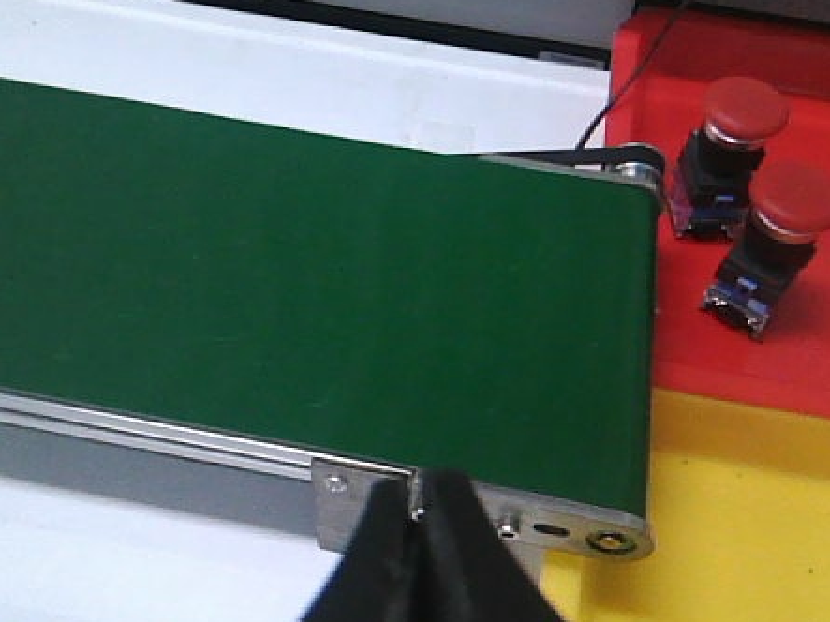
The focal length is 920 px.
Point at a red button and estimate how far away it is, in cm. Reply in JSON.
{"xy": [744, 107], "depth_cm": 40.9}
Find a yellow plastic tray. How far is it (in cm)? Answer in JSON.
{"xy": [819, 613], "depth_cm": 34.8}
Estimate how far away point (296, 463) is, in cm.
30.9
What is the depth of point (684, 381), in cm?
37.4
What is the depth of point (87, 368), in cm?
32.0
